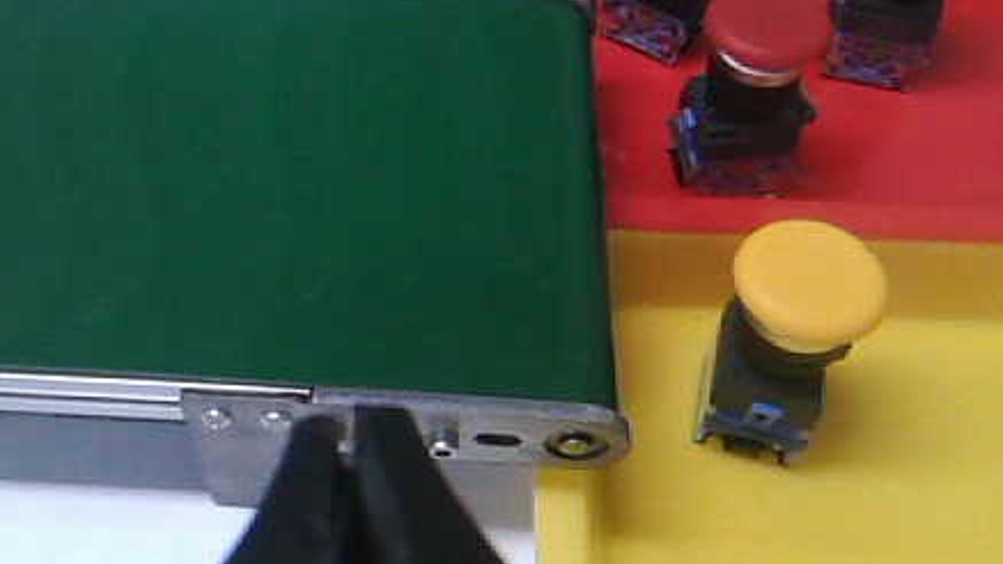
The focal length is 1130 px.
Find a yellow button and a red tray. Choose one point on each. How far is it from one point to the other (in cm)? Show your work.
Yellow button: at (811, 283), depth: about 29.1 cm
Red tray: at (969, 157), depth: about 40.8 cm
Difference in the image plane: about 11.0 cm
Depth difference = 40.8 - 29.1 = 11.7 cm
Straight-line distance = sqrt(difference in the image plane^2 + depth difference^2) = sqrt(11.0^2 + 11.7^2) = 16.1 cm
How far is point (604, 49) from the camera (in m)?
0.452
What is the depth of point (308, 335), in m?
0.298
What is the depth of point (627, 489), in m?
0.339
